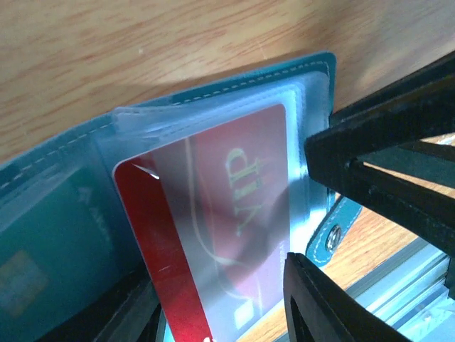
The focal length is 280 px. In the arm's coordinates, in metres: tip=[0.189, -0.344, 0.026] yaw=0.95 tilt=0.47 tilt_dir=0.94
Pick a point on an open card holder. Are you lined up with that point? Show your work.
Open card holder: pixel (214, 86)
Going straight down, the gripper lands at: (227, 267)
Error right in the picture ≈ 0.003 m
Error up in the picture ≈ 0.058 m
Picture right, in the arm's axes = (cos(yaw), sin(yaw)) = (cos(0.95), sin(0.95)) = (0.582, 0.813)
Picture up, in the arm's axes = (-sin(yaw), cos(yaw)) = (-0.813, 0.582)
Move = error right * picture right + error up * picture up = 0.003 * (0.582, 0.813) + 0.058 * (-0.813, 0.582) = (-0.045, 0.036) m
New position = tip + move = (0.189, -0.344) + (-0.045, 0.036) = (0.144, -0.308) m
Distance to move = sqrt((-0.045)^2 + 0.036^2) = 0.058 m
Lined up (within 0.02 m)? 0.058 >= 0.02, so no
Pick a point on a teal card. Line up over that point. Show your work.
Teal card: pixel (43, 249)
Going straight down, the gripper lands at: (227, 267)
Error right in the picture ≈ -0.052 m
Error up in the picture ≈ 0.017 m
Picture right, in the arm's axes = (cos(yaw), sin(yaw)) = (cos(0.95), sin(0.95)) = (0.582, 0.813)
Picture up, in the arm's axes = (-sin(yaw), cos(yaw)) = (-0.813, 0.582)
Move = error right * picture right + error up * picture up = -0.052 * (0.582, 0.813) + 0.017 * (-0.813, 0.582) = (-0.044, -0.032) m
New position = tip + move = (0.189, -0.344) + (-0.044, -0.032) = (0.145, -0.376) m
Distance to move = sqrt((-0.044)^2 + (-0.032)^2) = 0.054 m
Lined up before the move (within 0.02 m)? 0.054 >= 0.02, so no
